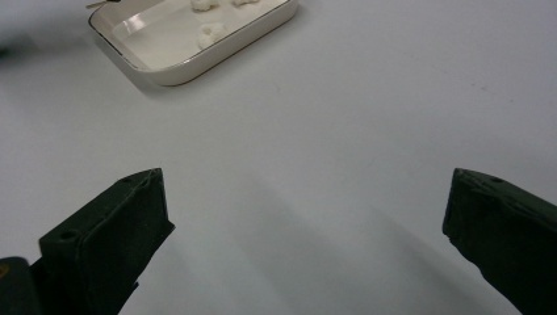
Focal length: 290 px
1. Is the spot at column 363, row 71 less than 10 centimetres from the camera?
no
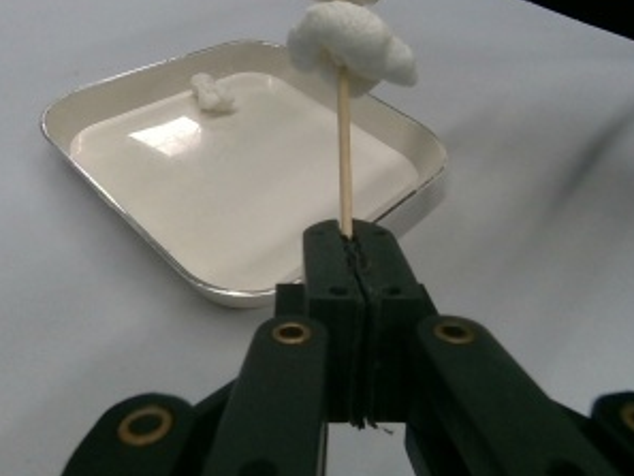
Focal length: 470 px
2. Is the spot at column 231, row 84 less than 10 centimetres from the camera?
no
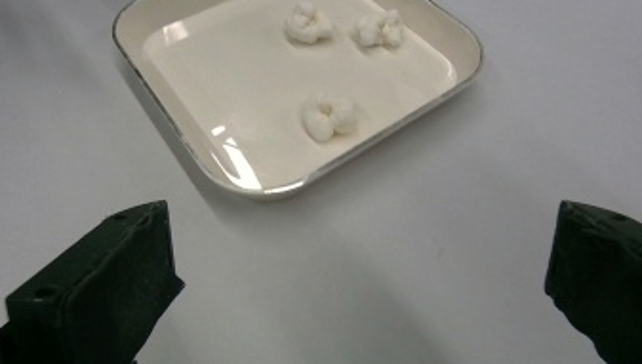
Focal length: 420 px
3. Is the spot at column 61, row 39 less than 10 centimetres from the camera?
no
